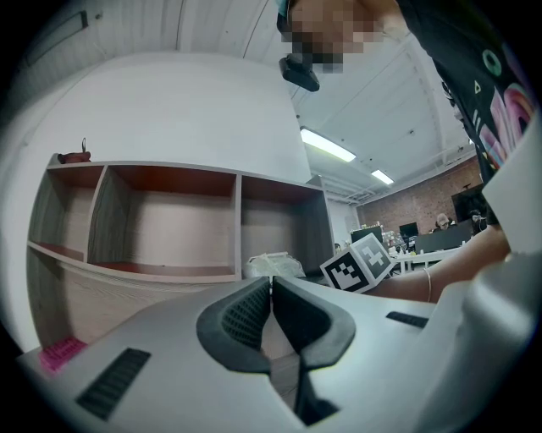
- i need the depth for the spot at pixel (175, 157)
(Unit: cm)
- 36.7 cm
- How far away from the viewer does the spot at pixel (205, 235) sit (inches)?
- 13.7 in
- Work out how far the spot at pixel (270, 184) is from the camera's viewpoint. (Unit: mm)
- 357 mm
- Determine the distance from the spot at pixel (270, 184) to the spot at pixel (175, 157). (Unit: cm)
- 35.3 cm
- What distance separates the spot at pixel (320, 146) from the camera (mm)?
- 1984 mm
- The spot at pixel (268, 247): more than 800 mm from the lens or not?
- no
